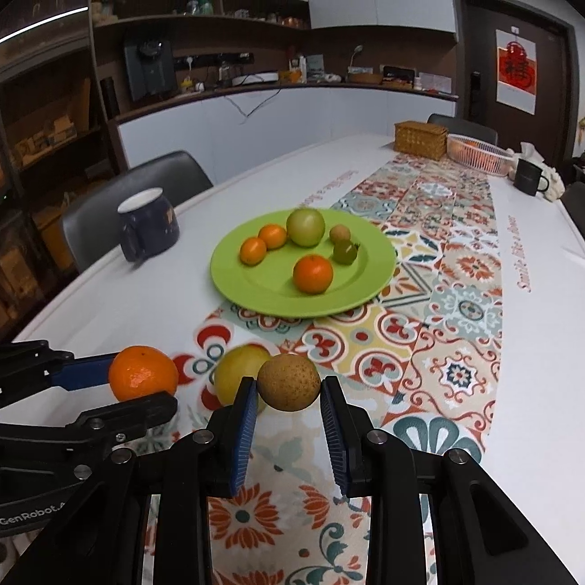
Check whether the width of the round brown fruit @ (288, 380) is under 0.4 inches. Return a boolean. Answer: false
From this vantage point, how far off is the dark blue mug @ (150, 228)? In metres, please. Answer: Roughly 0.356 metres.
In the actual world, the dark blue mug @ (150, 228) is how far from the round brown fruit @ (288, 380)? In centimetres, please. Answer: Around 35.1 centimetres, point to point.
